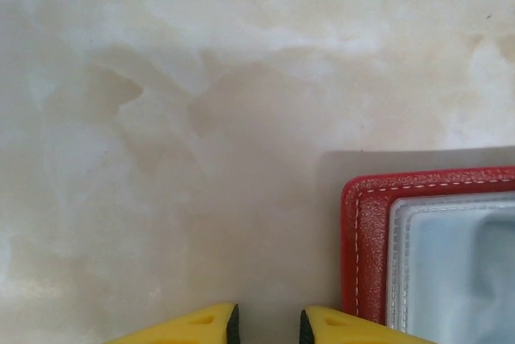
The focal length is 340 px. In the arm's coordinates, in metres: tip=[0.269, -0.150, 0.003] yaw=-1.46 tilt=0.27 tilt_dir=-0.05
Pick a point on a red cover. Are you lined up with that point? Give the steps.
Red cover: pixel (369, 196)
Spot straight below the gripper: (271, 318)
Gap right in the image: about 0.024 m
Gap up in the image: about 0.036 m
Image right, in the arm's axes = (cos(yaw), sin(yaw)) = (cos(-1.46), sin(-1.46)) = (0.111, -0.994)
Image up, in the arm's axes = (-sin(yaw), cos(yaw)) = (0.994, 0.111)
Move = gap right * image right + gap up * image up = 0.024 * (0.111, -0.994) + 0.036 * (0.994, 0.111) = (0.038, -0.020) m
Goal = tip + move = (0.269, -0.150) + (0.038, -0.020) = (0.307, -0.170) m
Length of the move = sqrt(0.038^2 + (-0.020)^2) = 0.043 m
Lined up (within 0.02 m)? 0.043 >= 0.02, so no
